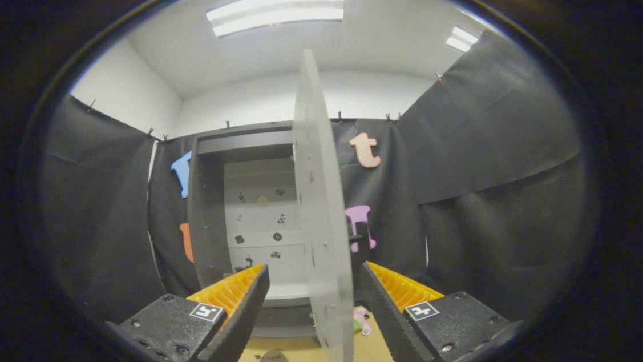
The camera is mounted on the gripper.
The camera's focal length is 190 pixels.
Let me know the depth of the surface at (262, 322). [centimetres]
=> The depth is 51.3 cm.
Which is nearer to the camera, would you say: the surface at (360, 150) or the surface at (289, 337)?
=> It's the surface at (289, 337).
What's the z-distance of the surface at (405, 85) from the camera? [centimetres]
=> The camera is 192.3 cm from the surface at (405, 85).
